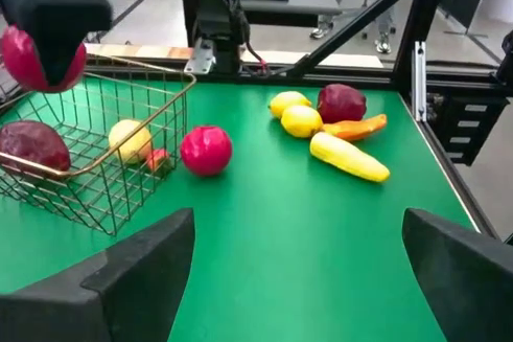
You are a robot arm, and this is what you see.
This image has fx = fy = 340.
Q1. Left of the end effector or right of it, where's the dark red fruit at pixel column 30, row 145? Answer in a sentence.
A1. To bring the tool in line with the dark red fruit at pixel column 30, row 145, nudge it left.

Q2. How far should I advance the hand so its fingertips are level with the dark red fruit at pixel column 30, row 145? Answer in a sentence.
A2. The fingertips would draw even with the dark red fruit at pixel column 30, row 145 after a forward move of 0.299 m.

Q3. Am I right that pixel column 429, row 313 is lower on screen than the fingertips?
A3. Yes.

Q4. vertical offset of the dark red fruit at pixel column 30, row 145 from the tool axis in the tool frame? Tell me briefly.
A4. Shift 0.066 m down.

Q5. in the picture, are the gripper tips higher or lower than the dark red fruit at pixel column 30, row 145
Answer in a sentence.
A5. The gripper tips are lower in the picture.

